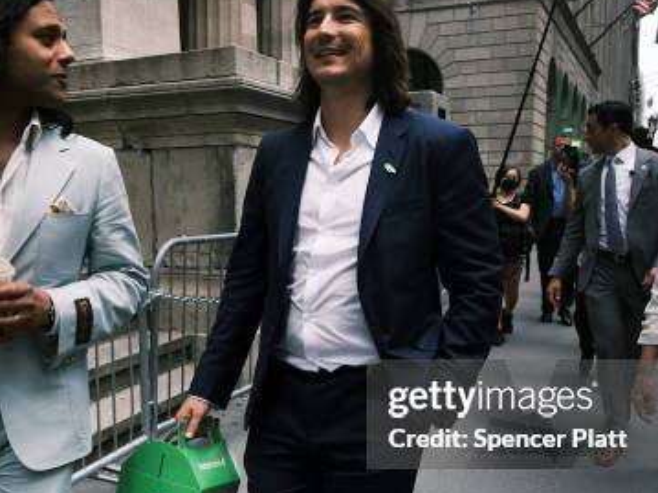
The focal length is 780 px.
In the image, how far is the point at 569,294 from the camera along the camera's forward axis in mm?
9309

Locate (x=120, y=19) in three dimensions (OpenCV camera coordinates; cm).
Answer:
(-198, -215, 739)

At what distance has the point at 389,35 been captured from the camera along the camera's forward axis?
2.25 m

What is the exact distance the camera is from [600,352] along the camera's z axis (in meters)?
4.78

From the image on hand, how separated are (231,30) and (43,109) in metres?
9.63

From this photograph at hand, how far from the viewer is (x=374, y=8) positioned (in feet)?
7.25

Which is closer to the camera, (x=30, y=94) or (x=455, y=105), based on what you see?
(x=30, y=94)

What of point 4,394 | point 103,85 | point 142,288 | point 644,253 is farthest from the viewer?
point 103,85

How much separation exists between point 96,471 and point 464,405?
9.31 feet

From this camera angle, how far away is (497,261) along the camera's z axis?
220 cm

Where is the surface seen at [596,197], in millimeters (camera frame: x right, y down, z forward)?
(1565, -285, 4772)

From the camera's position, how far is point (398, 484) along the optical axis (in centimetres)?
218

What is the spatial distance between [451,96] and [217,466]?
27637 mm

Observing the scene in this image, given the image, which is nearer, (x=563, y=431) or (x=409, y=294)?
(x=409, y=294)

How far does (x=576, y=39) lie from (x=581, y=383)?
119 ft

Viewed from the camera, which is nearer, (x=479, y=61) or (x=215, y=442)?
(x=215, y=442)

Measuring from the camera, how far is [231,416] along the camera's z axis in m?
5.66

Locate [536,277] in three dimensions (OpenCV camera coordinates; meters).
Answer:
(3.95, 0.61, 15.36)

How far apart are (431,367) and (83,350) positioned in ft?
3.08

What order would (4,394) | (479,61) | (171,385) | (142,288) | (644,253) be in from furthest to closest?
(479,61) > (171,385) > (644,253) > (142,288) > (4,394)

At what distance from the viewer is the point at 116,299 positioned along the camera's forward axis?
2.07m

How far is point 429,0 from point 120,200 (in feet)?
94.2

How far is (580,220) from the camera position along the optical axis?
499cm
